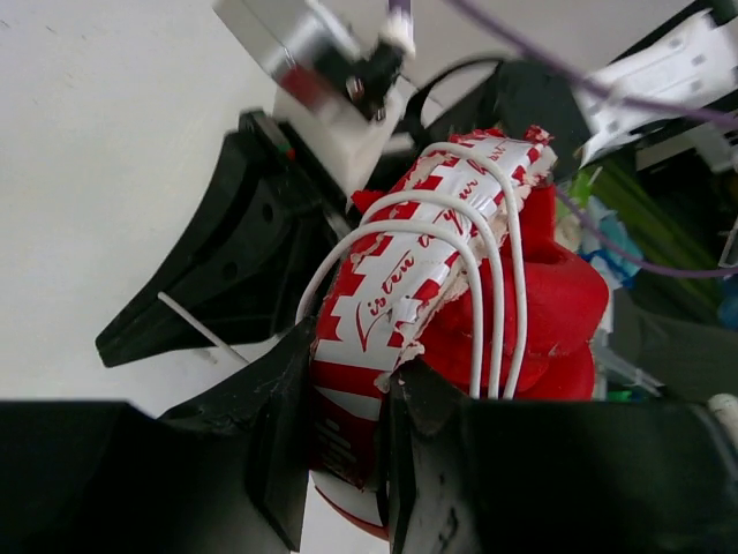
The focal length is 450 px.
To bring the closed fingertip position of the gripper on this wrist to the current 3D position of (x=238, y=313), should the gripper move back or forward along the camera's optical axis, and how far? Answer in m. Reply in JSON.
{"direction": "forward", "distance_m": 0.072}

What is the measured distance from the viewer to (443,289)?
0.109 meters

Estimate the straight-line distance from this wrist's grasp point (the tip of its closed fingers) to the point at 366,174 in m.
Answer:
0.067

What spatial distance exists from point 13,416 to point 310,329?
0.334 feet

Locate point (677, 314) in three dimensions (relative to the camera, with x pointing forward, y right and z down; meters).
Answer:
(2.962, 2.037, 0.220)

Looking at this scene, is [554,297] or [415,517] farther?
[554,297]

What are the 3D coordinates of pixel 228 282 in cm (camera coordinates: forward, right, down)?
(19.1, -5.9, 0.0)

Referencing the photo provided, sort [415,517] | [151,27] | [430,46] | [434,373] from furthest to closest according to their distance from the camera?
[430,46] > [151,27] > [434,373] > [415,517]

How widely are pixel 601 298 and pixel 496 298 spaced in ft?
0.149

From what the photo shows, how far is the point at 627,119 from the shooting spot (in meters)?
0.310

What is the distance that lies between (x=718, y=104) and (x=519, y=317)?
34.3 centimetres

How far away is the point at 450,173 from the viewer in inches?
4.96

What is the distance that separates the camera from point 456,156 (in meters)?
0.131

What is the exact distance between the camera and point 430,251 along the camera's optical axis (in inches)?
4.39

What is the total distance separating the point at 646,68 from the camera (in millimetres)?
312

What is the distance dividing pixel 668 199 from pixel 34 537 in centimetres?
407.9

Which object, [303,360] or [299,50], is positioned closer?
[303,360]

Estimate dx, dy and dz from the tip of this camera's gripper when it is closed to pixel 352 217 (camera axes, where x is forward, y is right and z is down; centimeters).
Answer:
(3.3, -0.1, -4.2)

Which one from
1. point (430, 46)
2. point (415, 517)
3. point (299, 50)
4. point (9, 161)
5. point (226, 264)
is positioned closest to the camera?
point (415, 517)

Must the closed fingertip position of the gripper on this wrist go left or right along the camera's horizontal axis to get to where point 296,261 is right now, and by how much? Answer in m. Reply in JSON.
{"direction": "left", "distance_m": 0.024}

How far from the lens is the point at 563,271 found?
0.467 ft

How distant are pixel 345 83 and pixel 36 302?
39.3cm

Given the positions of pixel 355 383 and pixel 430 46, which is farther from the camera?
pixel 430 46

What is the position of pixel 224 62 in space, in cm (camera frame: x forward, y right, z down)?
(56.9, -18.3, -27.6)

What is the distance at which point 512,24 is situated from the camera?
61.6cm

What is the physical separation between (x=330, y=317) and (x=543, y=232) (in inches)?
3.57

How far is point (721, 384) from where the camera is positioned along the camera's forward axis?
1383 millimetres
